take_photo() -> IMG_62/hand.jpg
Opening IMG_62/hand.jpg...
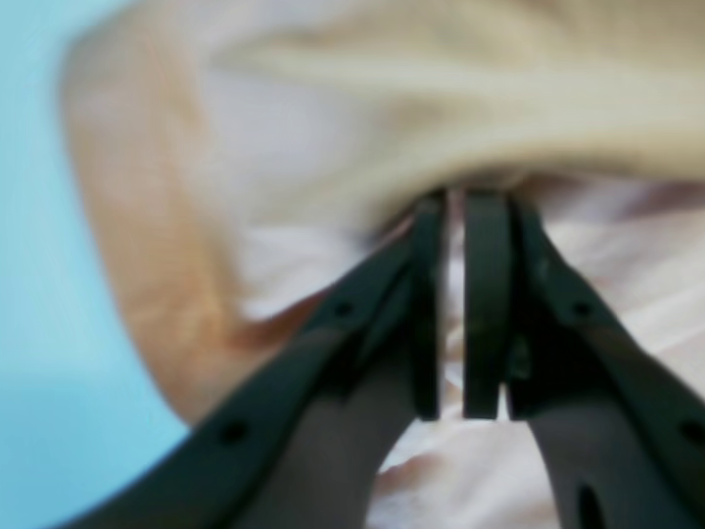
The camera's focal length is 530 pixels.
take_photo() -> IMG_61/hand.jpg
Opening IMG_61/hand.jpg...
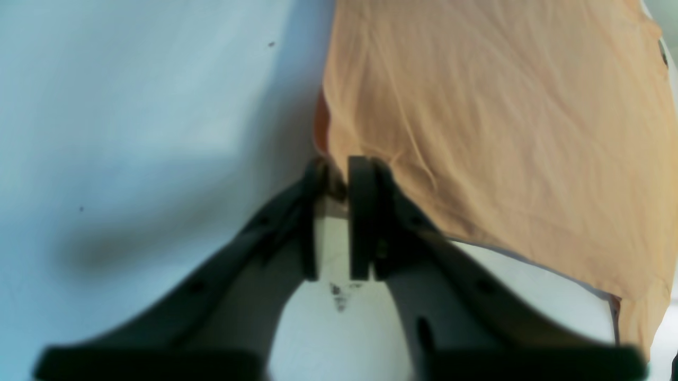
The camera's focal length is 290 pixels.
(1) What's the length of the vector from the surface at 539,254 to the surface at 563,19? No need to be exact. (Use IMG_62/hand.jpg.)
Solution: 5 centimetres.
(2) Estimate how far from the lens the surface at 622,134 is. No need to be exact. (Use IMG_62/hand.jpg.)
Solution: 10 centimetres.
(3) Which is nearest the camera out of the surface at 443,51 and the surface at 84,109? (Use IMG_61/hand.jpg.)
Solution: The surface at 84,109.
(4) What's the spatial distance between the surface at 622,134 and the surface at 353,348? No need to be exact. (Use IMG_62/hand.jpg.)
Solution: 7 centimetres.
